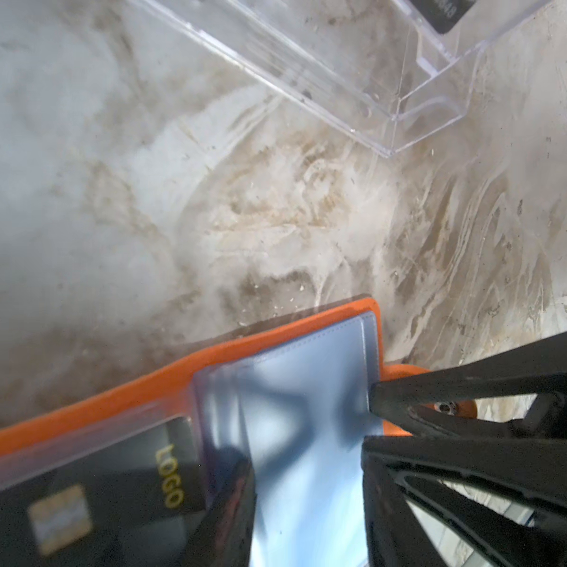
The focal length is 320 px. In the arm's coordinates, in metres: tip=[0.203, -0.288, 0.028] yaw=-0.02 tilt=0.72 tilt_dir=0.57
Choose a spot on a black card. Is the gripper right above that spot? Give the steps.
Black card: at (114, 509)
Spot straight below the gripper: (281, 460)
Gap right in the image ≈ -0.048 m
Gap up in the image ≈ 0.011 m (measured in the arm's xy plane; from this camera angle, the point appears below the landing spot)
Image right, in the arm's axes = (cos(yaw), sin(yaw)) = (cos(-0.02), sin(-0.02)) = (1.000, -0.020)
Image up, in the arm's axes = (-sin(yaw), cos(yaw)) = (0.020, 1.000)
Move = gap right × image right + gap up × image up = -0.048 × (1.000, -0.020) + 0.011 × (0.020, 1.000) = (-0.048, 0.012) m
Goal = tip + move = (0.203, -0.288) + (-0.048, 0.012) = (0.155, -0.276) m
Length of the move = √((-0.048)² + 0.012²) = 0.049 m
Lined up (within 0.02 m)? 0.049 ≥ 0.02, so no
